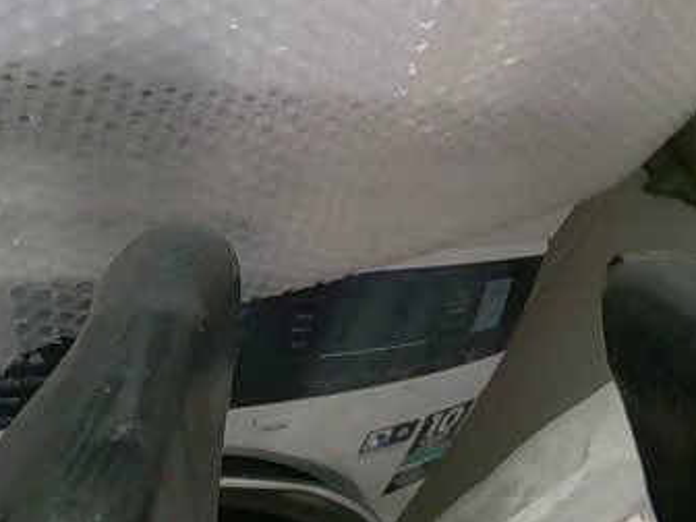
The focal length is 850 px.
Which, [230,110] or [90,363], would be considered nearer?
[90,363]

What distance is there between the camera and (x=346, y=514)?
590 millimetres

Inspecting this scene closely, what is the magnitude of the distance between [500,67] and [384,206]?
2.99 inches

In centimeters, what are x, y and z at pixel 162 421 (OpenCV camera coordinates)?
(-1.4, 1.2, 6.5)

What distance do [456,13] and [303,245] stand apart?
0.398 feet

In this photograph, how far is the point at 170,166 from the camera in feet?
0.957

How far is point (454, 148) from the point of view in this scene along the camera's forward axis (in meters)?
0.338

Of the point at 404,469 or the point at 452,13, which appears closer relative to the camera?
the point at 452,13

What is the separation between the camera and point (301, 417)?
499 millimetres

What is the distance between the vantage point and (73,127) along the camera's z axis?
0.862 feet

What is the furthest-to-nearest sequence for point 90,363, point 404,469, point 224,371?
point 404,469
point 224,371
point 90,363

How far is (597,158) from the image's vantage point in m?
0.414

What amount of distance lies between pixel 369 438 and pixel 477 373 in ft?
0.284

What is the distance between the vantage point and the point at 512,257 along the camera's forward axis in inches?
20.93

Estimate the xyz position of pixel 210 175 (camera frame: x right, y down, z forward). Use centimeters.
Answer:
(-5.0, -3.1, 30.1)

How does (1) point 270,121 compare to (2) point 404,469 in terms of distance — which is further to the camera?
(2) point 404,469

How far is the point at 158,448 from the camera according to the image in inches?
2.47

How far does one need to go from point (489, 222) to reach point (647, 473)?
1.033ft

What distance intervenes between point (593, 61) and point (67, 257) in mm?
222

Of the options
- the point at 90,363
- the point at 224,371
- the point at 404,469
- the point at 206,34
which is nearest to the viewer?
the point at 90,363

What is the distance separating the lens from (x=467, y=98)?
31.7 cm

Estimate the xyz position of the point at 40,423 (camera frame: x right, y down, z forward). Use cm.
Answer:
(-2.3, 1.2, 6.4)

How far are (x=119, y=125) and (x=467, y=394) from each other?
0.390 meters
